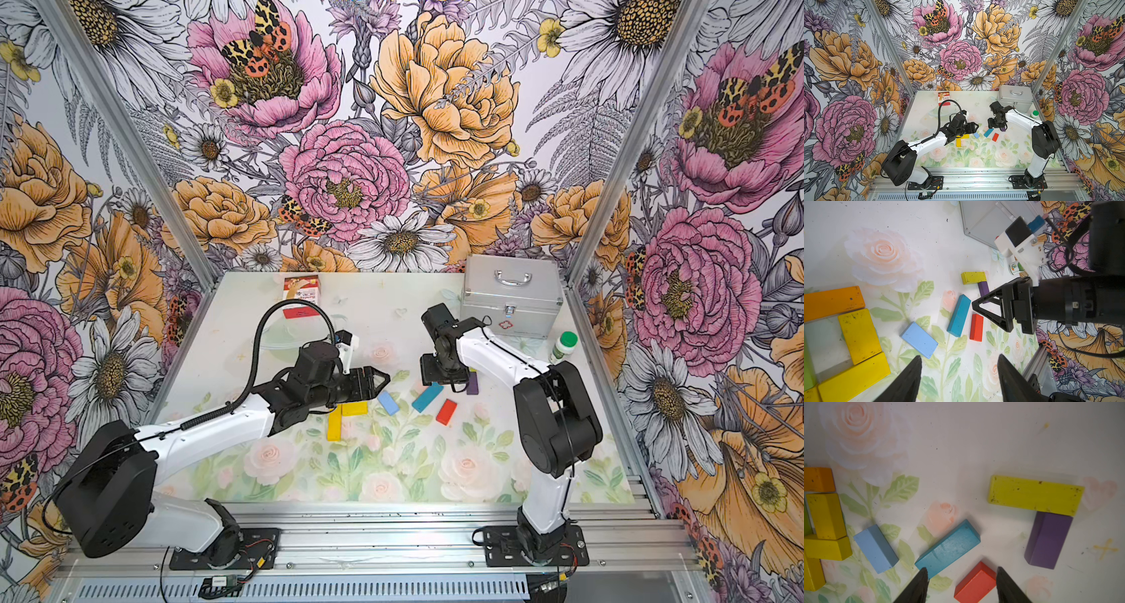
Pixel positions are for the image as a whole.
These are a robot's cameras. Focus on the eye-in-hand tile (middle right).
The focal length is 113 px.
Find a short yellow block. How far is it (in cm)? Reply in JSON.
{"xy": [859, 336], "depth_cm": 14.4}
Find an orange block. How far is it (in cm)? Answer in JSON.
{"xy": [831, 302], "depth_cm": 13.5}
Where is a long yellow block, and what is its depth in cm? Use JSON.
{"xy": [854, 376], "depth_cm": 13.4}
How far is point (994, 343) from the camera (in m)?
0.33
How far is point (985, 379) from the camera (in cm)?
28.0
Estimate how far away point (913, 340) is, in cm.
18.2
